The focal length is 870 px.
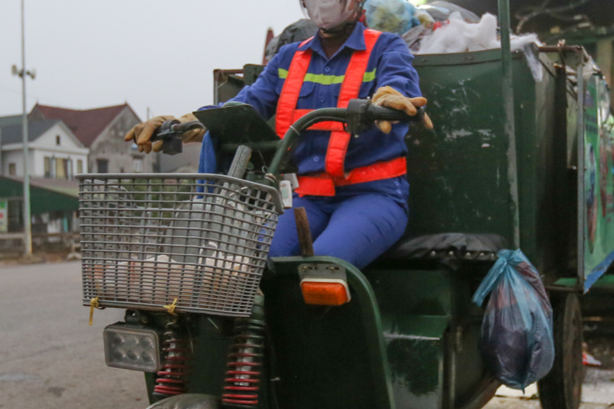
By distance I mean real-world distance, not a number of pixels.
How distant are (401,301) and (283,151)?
0.85 metres

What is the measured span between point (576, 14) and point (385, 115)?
6.03 m

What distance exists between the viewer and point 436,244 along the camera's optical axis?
3.19 metres

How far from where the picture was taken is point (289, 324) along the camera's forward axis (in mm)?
2733

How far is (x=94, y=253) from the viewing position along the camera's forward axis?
2.31m

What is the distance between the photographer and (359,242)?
9.37ft

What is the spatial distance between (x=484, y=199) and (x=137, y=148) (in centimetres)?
134

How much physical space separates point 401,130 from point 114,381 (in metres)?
3.43

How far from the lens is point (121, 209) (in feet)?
7.41

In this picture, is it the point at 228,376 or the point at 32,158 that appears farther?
the point at 32,158

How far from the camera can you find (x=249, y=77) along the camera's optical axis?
12.3 feet

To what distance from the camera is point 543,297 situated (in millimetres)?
3182

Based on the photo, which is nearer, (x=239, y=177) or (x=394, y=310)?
(x=239, y=177)

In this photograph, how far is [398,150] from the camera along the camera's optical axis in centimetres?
307

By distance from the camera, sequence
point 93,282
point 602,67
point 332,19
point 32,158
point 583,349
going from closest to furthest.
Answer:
point 93,282
point 332,19
point 583,349
point 602,67
point 32,158

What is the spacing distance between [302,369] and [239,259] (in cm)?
64

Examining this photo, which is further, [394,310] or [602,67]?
[602,67]

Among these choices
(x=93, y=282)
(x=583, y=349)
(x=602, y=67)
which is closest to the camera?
(x=93, y=282)

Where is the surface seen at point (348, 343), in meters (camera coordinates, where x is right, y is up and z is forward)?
(0.13, -0.43, 2.68)

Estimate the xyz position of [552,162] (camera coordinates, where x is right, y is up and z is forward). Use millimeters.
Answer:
(1134, 196, 3992)

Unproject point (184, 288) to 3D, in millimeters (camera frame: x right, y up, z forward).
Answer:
(-311, -213, 2199)

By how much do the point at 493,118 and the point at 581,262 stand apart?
825 mm

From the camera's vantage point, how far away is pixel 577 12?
316 inches
